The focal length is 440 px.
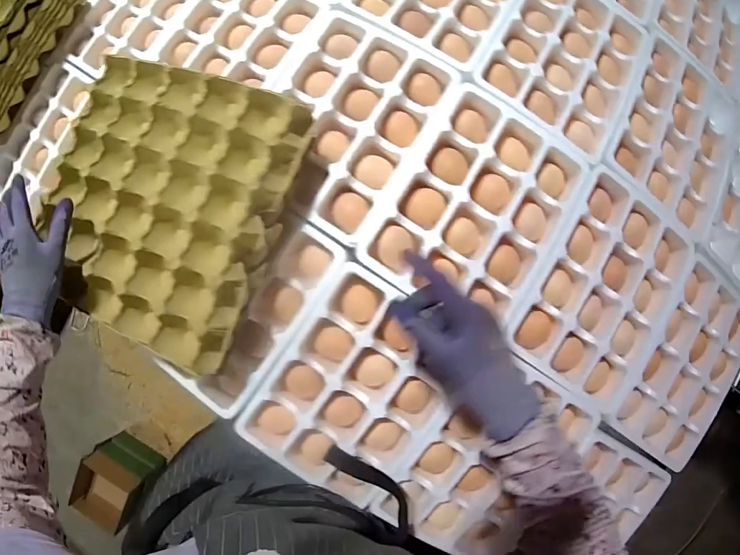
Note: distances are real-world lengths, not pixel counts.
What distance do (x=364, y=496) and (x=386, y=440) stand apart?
73 mm

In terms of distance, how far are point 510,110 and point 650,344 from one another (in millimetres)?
335

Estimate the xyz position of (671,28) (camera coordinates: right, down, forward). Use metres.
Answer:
(0.481, -0.343, 0.470)

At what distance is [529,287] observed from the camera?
1.535 ft

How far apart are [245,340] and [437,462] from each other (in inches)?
10.82

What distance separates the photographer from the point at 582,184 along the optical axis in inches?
18.29

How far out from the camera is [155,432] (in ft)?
4.509

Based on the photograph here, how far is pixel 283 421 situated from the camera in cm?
50.9

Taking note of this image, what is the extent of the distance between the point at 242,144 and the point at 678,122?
0.587 metres

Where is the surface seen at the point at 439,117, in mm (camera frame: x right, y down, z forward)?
(82, -175, 468)

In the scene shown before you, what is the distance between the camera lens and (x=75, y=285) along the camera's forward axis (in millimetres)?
399

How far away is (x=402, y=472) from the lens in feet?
1.565

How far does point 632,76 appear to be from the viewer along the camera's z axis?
0.466m

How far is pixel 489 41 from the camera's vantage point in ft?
1.523

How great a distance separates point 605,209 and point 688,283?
15.7 centimetres

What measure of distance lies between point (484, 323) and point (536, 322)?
184 mm

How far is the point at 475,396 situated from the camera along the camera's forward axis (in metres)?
0.344

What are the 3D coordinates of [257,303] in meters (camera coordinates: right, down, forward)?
(-0.127, 0.031, 0.494)
